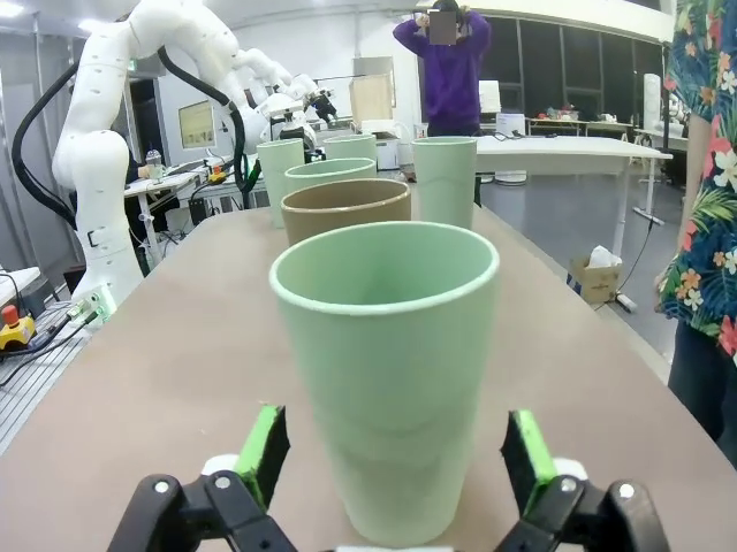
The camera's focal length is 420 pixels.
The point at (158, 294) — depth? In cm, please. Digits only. 55.2
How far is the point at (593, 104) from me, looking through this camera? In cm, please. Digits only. 509.5
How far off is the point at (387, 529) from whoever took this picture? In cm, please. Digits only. 19.2
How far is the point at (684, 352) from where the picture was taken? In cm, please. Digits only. 52.6
